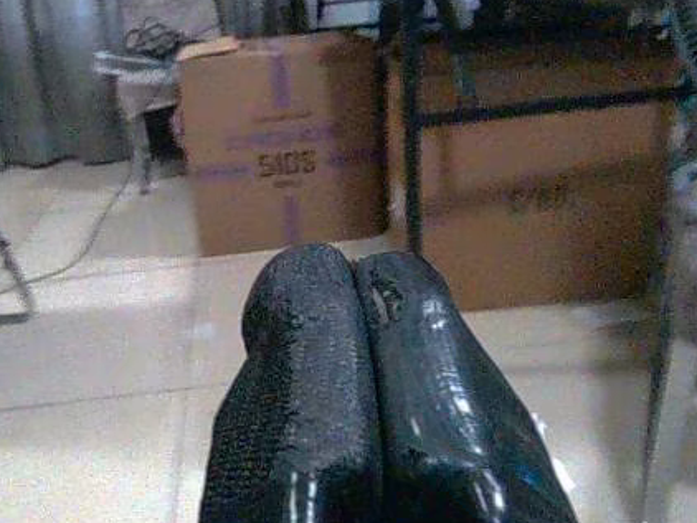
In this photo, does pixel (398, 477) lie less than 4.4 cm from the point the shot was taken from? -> Nope
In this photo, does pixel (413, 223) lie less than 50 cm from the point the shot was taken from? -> Nope
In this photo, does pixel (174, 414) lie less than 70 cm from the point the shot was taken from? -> Nope
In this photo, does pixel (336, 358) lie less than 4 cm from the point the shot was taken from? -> Nope
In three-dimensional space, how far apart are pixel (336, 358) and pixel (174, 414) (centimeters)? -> 115.6 cm
